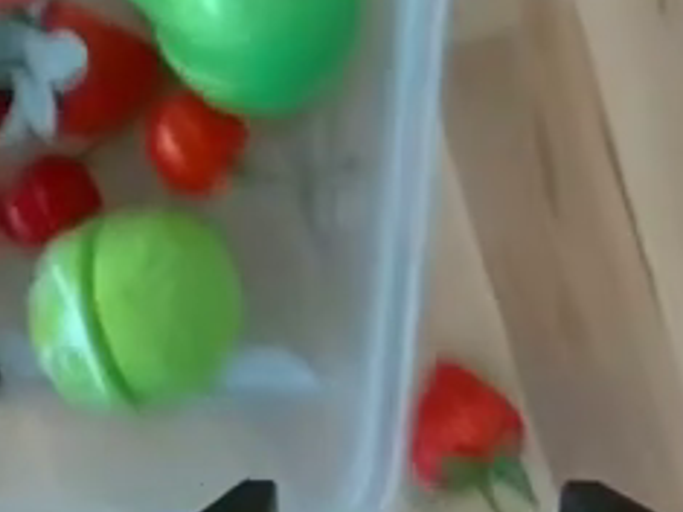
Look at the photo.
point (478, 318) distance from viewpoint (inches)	10
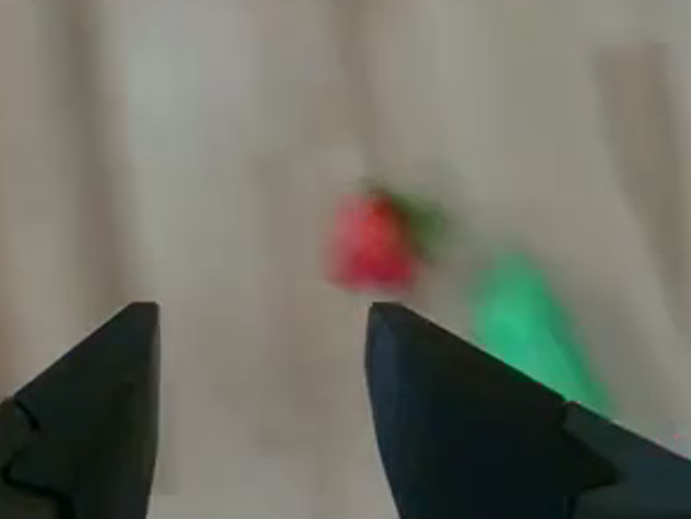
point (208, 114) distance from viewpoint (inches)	11
